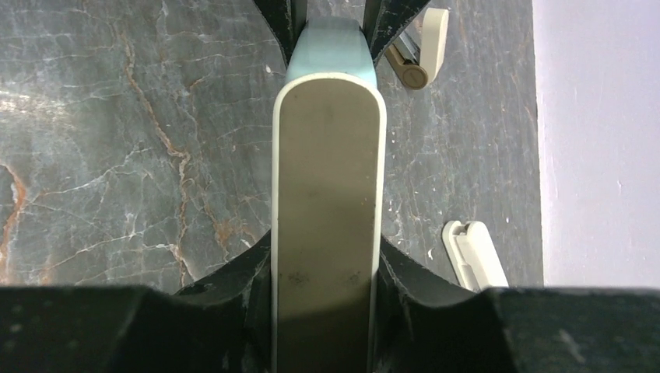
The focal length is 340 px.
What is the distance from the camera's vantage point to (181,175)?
176 millimetres

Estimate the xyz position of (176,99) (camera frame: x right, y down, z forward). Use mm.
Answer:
(-80, -46, 176)

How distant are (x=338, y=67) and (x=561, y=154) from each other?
638 mm

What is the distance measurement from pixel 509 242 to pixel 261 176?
399mm

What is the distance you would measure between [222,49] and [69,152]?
0.319 feet

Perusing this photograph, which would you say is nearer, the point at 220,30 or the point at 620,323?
the point at 620,323

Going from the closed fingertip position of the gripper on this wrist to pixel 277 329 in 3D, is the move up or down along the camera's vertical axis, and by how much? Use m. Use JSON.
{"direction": "down", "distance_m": 0.020}

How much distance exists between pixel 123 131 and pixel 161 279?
0.243 ft

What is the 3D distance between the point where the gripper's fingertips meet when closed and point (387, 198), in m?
0.15

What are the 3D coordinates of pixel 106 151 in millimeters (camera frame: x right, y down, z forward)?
(-102, -16, 154)

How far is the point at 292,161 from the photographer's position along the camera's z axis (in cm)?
8.1

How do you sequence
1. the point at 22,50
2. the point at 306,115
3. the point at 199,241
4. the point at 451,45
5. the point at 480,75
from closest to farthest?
the point at 306,115 < the point at 22,50 < the point at 199,241 < the point at 451,45 < the point at 480,75

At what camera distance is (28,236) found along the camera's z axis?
13.4 centimetres

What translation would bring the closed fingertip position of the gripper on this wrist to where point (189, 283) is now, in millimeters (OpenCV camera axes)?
(-71, 33, 25)

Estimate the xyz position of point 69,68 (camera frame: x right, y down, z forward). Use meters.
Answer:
(-0.113, -0.052, 0.146)

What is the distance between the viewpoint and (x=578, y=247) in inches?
21.68

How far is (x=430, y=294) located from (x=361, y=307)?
0.02m

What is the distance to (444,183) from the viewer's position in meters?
0.35

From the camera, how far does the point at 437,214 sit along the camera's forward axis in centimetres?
34.2

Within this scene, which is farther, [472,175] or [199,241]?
[472,175]

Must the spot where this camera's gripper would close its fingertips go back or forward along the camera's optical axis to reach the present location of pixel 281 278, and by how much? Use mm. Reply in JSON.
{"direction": "back", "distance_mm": 65}

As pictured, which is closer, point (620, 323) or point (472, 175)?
point (620, 323)

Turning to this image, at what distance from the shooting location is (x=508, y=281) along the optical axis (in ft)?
1.50

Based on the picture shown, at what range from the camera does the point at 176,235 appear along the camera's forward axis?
172 millimetres

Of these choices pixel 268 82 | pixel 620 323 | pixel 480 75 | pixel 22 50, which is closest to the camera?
pixel 620 323

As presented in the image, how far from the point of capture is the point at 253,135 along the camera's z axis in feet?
0.68

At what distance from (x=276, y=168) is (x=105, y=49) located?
133 mm
